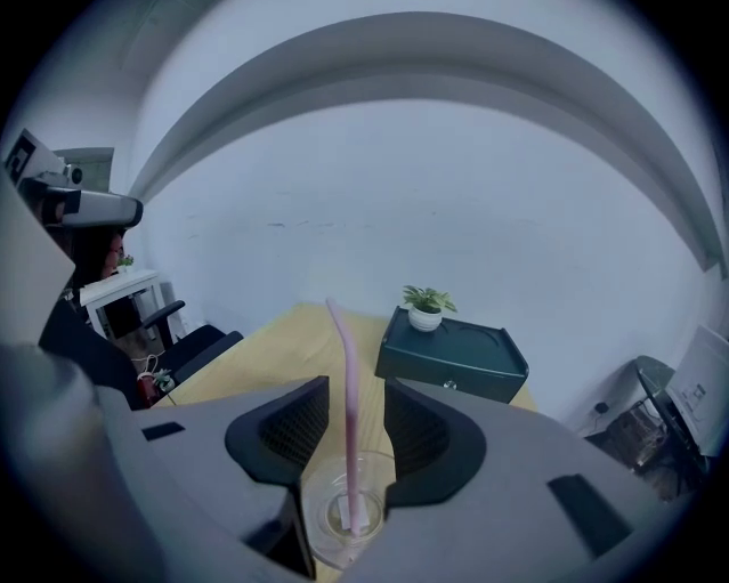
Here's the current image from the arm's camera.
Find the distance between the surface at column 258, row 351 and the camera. 0.31 m.
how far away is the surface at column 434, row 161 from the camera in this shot 0.33 m.
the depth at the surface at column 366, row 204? 0.40 m.
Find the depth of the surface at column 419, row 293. 0.32 m.
